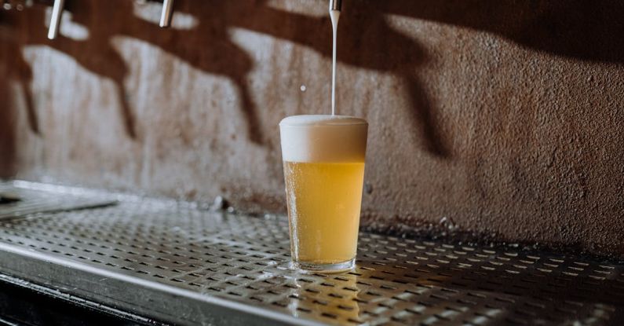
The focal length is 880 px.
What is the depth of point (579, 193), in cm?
96.2
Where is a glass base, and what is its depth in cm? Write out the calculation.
Location: (325, 266)
Endpoints: (293, 266), (355, 266)
Size in pixels = 355 - 293 = 62 px
Actual size ~ 6.1 cm
Distance = focal length * actual size / size in pixels = 880 * 6.1 / 62 = 86.6 cm
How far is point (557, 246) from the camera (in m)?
0.98
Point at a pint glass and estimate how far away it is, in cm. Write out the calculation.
Location: (323, 188)
Endpoints: (323, 115), (325, 271)
Size in pixels = sqrt((325 - 323)**2 + (271 - 115)**2) = 156 px
Actual size ~ 15.0 cm
Distance = focal length * actual size / size in pixels = 880 * 15.0 / 156 = 84.6 cm
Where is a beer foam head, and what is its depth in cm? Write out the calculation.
Location: (323, 138)
Endpoints: (281, 137), (366, 139)
Size in pixels = sqrt((366 - 281)**2 + (139 - 137)**2) = 85 px
Actual size ~ 8.1 cm
Distance = focal length * actual size / size in pixels = 880 * 8.1 / 85 = 83.9 cm
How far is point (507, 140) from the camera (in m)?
1.01
